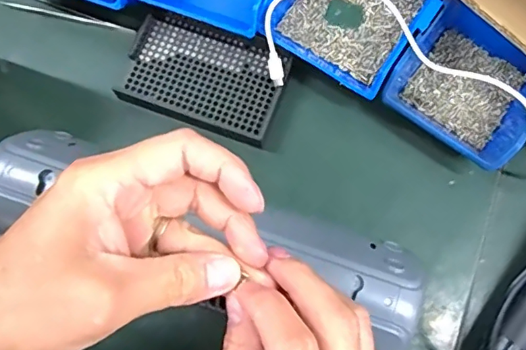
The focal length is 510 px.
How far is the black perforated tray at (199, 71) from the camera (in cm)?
43.7
